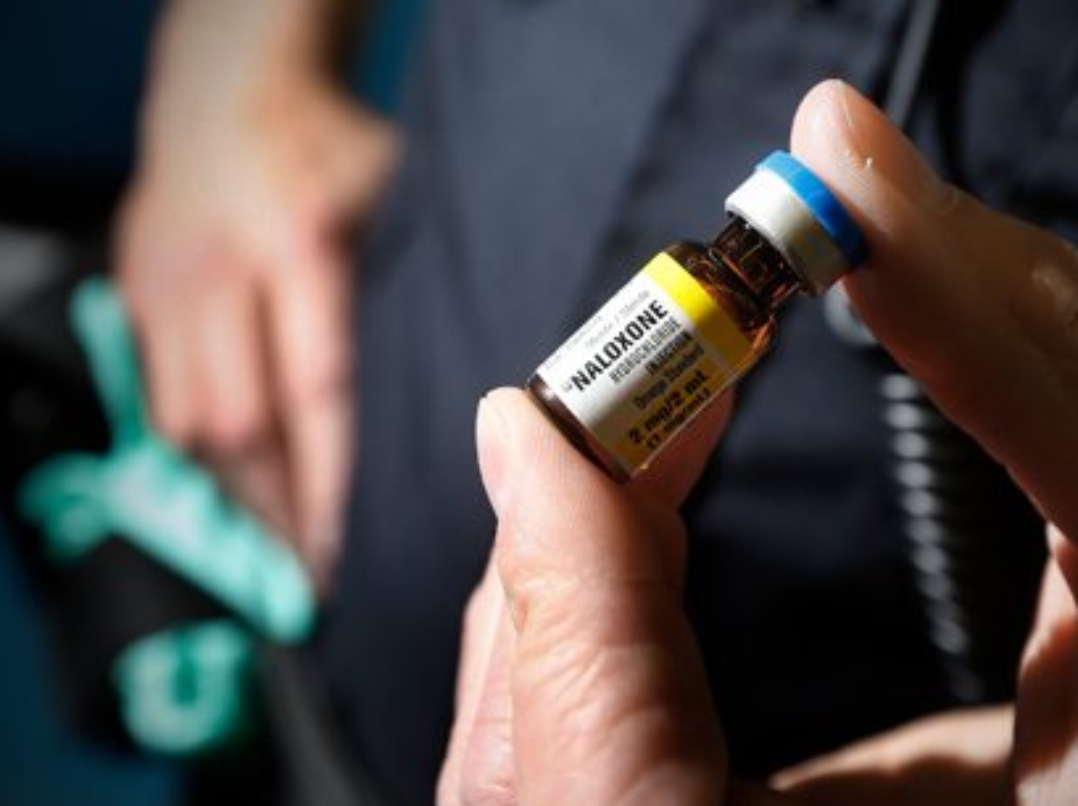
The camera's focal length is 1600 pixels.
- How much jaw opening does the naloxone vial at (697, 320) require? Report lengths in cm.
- 1.5 centimeters
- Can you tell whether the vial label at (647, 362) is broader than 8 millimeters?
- yes
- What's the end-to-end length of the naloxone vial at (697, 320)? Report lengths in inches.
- 1.5 inches
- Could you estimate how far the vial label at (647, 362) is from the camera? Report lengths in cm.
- 16.5 centimeters
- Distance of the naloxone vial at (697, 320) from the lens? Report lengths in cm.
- 16.6 centimeters
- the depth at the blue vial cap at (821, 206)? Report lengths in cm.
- 16.2 centimeters
